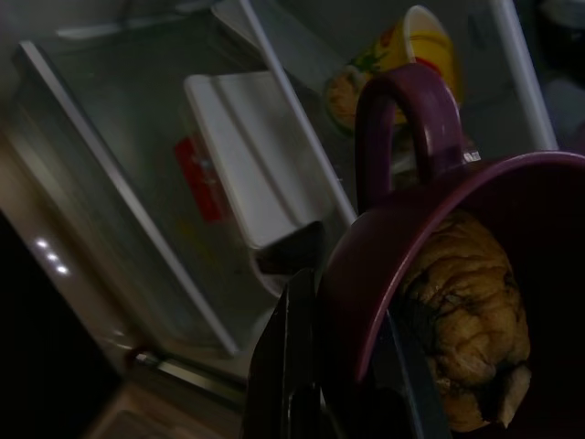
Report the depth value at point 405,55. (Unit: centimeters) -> roughly 26.8 centimeters
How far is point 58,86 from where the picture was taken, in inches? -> roughly 16.9 inches
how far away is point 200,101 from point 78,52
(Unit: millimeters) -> roughly 206 millimeters
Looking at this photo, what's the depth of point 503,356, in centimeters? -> roughly 9.8 centimeters
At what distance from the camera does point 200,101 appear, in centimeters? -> roughly 39.9 centimeters
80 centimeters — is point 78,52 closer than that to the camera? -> yes
